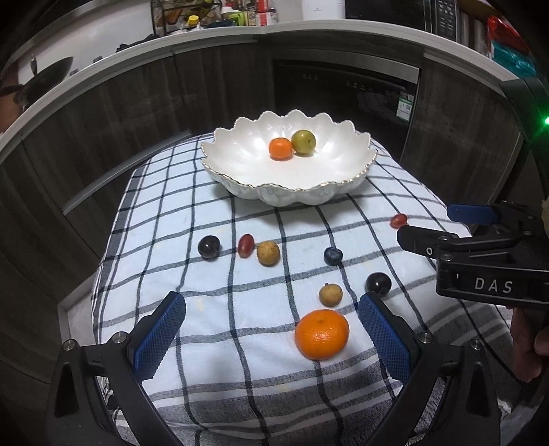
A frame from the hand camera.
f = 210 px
After turning the picture upside down, would the larger longan @ (268, 253) end up nearer the top edge than the big orange @ (322, 333)? no
Sweeping across the image from its right edge, which of the dark plum @ (378, 283) or the larger longan @ (268, 253) would the gripper draw level with first? the dark plum
Would the dark plum @ (378, 283) be in the half of this photo touching the neighbouring image if the neighbour went on the right? yes
